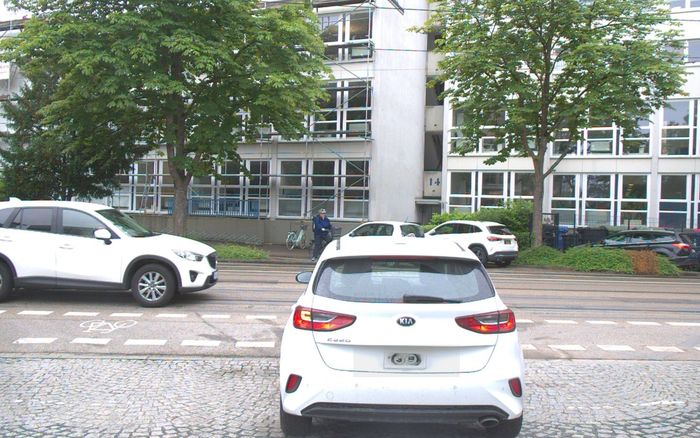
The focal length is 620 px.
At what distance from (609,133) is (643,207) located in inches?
259

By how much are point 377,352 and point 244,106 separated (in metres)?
24.1

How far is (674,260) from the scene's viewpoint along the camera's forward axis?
21079 mm

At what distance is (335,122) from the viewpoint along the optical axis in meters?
30.6

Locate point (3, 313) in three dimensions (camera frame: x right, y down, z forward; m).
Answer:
(-5.43, 1.40, 9.70)

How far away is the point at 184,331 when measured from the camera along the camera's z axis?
8.72m

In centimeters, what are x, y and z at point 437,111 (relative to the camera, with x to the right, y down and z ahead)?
(521, -609, 3651)

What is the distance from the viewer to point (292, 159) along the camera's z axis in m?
31.5

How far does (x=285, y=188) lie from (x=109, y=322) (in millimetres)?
22678

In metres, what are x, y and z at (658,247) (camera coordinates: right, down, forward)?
(11.05, 0.99, 22.10)

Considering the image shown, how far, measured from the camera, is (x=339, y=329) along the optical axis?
4152mm

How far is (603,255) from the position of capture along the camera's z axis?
70.3ft

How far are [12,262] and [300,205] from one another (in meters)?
21.6

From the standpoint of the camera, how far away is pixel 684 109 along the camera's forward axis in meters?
35.8

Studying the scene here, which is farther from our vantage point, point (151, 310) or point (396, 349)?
point (151, 310)

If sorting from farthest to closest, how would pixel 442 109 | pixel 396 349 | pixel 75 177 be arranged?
pixel 442 109 → pixel 75 177 → pixel 396 349

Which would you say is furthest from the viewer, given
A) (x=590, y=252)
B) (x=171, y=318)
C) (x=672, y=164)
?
(x=672, y=164)

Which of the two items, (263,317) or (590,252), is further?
(590,252)

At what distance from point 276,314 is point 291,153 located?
71.7ft

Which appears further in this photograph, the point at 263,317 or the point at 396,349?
the point at 263,317

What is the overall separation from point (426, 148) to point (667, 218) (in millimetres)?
14426

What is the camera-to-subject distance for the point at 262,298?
465 inches

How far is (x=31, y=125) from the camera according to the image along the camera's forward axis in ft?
86.0
